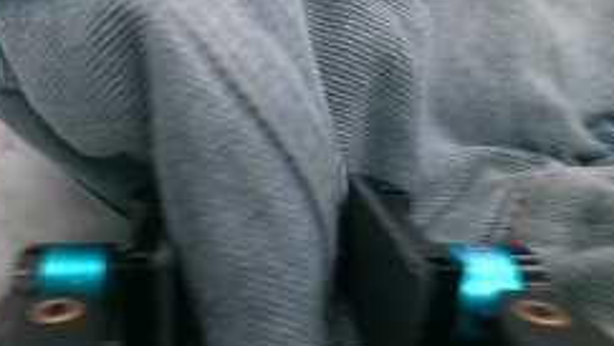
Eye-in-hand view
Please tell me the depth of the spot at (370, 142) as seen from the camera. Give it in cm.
About 10.9 centimeters.
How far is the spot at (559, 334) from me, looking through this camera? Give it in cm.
Approximately 7.0 centimeters.
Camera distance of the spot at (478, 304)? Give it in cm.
Close to 7.9 centimeters.
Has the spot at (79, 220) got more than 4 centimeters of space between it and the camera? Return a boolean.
True
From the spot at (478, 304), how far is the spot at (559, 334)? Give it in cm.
Roughly 1.1 centimeters.
